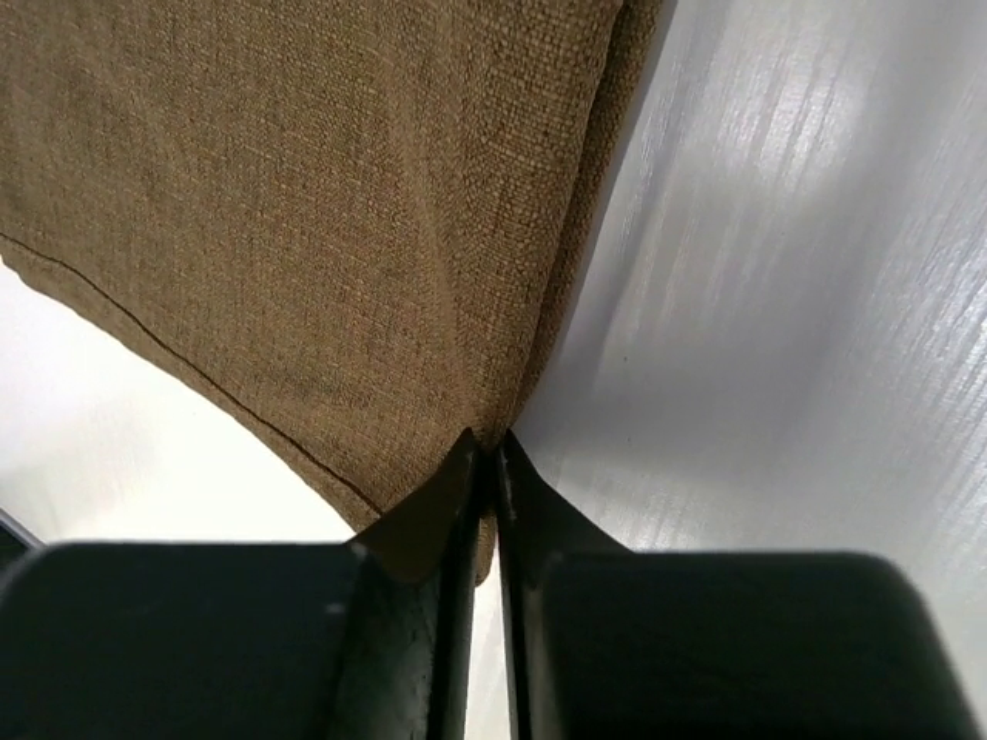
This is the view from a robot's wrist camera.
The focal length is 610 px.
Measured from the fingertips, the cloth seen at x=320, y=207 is 7 centimetres away.
